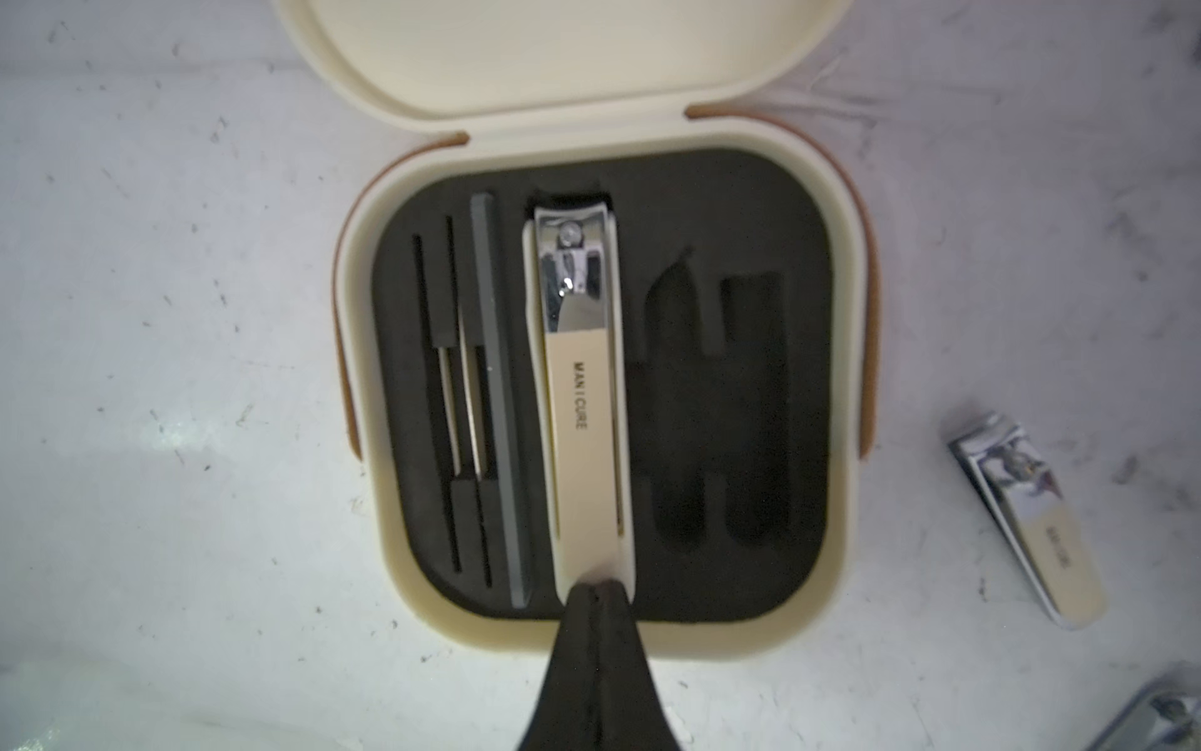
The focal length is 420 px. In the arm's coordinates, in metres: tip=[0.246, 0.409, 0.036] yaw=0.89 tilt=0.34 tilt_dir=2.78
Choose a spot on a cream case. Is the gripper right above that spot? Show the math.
Cream case: at (842, 326)
Where the gripper would land: (603, 557)
Gap right in the image ~ 0.048 m
Gap up in the image ~ 0.060 m
Image right, in the arm's axes = (cos(yaw), sin(yaw)) = (cos(0.89), sin(0.89)) = (0.629, 0.777)
Image up, in the arm's axes = (-sin(yaw), cos(yaw)) = (-0.777, 0.629)
Move = gap right * image right + gap up * image up = 0.048 * (0.629, 0.777) + 0.060 * (-0.777, 0.629) = (-0.016, 0.075) m
Goal = tip + move = (0.246, 0.409) + (-0.016, 0.075) = (0.230, 0.484) m
Distance to move = sqrt((-0.016)**2 + 0.075**2) = 0.077 m
Lined up (within 0.02 m)? 0.077 >= 0.02, so no
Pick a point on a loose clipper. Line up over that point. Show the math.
Loose clipper: at (1033, 520)
Where the gripper would land: (603, 557)
Gap right in the image ~ 0.097 m
Gap up in the image ~ 0.020 m
Image right, in the arm's axes = (cos(yaw), sin(yaw)) = (cos(0.89), sin(0.89)) = (0.629, 0.777)
Image up, in the arm's axes = (-sin(yaw), cos(yaw)) = (-0.777, 0.629)
Move = gap right * image right + gap up * image up = 0.097 * (0.629, 0.777) + 0.020 * (-0.777, 0.629) = (0.045, 0.088) m
Goal = tip + move = (0.246, 0.409) + (0.045, 0.088) = (0.291, 0.497) m
Distance to move = sqrt(0.045**2 + 0.088**2) = 0.099 m
Lined up to begin with (within 0.02 m)? 0.099 >= 0.02, so no
